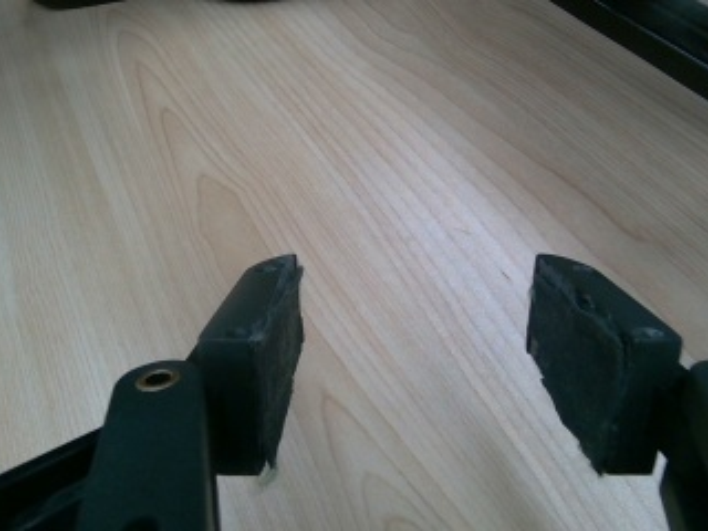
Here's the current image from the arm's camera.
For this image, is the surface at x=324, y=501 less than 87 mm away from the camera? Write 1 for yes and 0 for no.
0
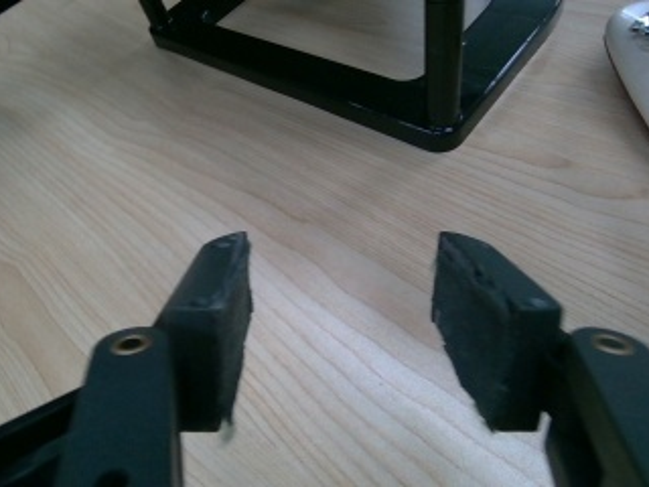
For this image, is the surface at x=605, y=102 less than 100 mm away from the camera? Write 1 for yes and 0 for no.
0
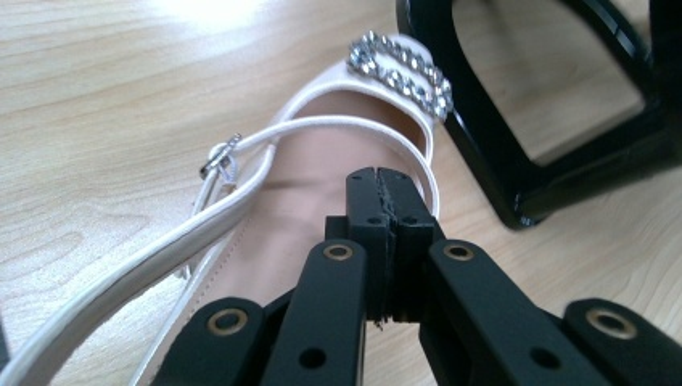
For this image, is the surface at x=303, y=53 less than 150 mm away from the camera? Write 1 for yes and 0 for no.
0
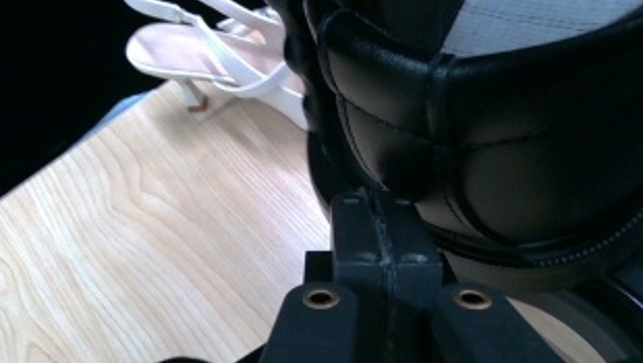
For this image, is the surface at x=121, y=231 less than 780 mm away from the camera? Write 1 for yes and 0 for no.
1
